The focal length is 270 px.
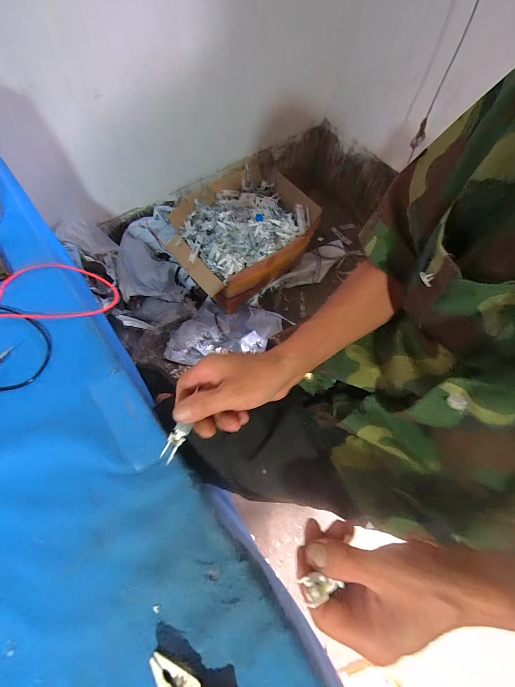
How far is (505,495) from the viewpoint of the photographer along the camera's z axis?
271mm

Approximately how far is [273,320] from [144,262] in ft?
1.641

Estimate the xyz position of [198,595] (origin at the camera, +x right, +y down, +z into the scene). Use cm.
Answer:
(-5.3, 22.7, 24.3)

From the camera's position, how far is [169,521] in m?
0.262

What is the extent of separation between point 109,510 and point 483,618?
324 millimetres

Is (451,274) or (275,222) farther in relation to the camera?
(275,222)

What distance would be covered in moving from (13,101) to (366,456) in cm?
97.7

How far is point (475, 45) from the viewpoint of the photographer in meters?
0.670

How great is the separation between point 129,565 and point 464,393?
1.128 feet

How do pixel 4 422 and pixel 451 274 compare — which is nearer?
pixel 451 274

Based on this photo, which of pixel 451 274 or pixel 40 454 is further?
pixel 40 454

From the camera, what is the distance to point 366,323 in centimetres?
33.8

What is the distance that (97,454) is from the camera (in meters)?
0.283

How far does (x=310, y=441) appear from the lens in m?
0.344

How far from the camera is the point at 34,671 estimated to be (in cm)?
21.9

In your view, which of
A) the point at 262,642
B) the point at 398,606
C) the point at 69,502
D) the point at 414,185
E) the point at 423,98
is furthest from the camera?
the point at 423,98

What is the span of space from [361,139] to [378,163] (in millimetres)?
118

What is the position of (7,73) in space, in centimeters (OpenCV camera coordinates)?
(-51.9, -56.0, 55.7)

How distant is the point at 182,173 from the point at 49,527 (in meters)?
1.209

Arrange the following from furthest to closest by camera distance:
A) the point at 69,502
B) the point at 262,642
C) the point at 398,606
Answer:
the point at 69,502
the point at 262,642
the point at 398,606

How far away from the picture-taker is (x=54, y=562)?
246 millimetres

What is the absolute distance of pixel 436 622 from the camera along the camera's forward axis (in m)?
0.199

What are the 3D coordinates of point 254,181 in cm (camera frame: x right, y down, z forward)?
(-1.0, -60.8, 100.5)
